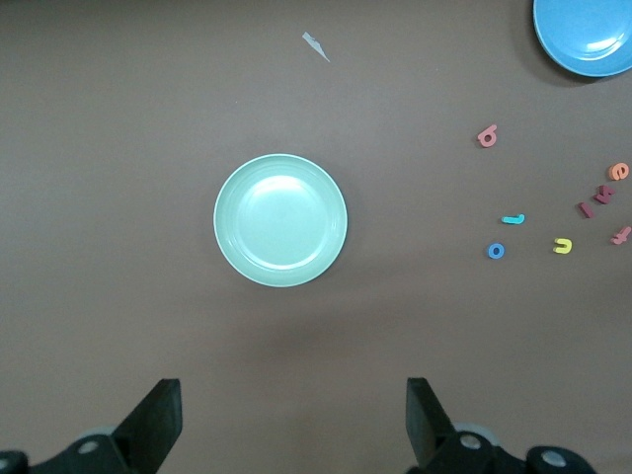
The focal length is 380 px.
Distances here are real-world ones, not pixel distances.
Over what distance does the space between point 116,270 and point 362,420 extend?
0.468 metres

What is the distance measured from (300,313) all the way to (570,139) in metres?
0.496

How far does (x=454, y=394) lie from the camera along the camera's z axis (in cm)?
63.2

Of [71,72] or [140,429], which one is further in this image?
[71,72]

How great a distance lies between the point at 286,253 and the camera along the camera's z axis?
592 millimetres

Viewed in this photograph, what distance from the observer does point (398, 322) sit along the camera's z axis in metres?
0.614

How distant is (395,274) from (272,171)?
0.249 metres

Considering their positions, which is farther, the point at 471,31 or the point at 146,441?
the point at 471,31

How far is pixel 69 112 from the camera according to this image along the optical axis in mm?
564

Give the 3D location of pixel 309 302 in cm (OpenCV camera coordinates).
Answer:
(-1.5, 9.7, 60.8)

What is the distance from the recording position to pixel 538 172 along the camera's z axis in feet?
1.927

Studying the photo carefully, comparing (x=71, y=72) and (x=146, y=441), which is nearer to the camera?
(x=146, y=441)

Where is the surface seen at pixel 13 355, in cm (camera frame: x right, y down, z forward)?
(-49.2, 18.3, 61.1)

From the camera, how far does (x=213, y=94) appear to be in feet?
1.853

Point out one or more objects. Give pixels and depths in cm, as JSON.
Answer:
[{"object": "green plate", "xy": [281, 220], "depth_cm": 58.7}]

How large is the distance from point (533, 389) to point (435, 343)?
0.616 ft

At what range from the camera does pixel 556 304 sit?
2.019 feet

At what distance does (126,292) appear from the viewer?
0.601 meters
